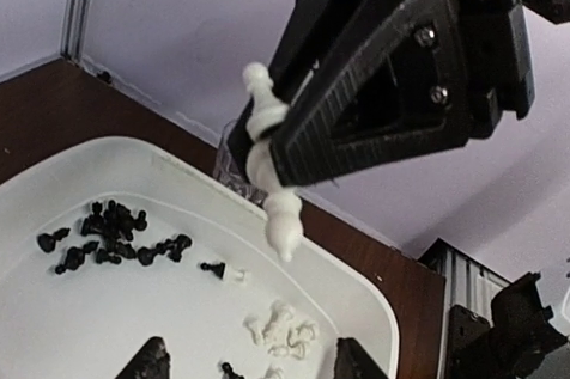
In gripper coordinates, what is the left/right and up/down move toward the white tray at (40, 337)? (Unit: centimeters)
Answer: The in-plane displacement from the gripper axis to the white tray at (40, 337) amounts to 17.8 cm left and 17.4 cm down.
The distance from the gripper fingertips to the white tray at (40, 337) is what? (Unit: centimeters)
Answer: It measures 27.9 cm.
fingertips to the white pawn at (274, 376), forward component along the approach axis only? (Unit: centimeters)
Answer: Roughly 14.8 cm ahead of the tips.
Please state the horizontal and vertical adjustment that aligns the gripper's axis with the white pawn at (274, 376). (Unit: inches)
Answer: In the end effector's frame, pointing the fingers straight at the white pawn at (274, 376) calls for a shift of 0.8 in right and 9.1 in down.
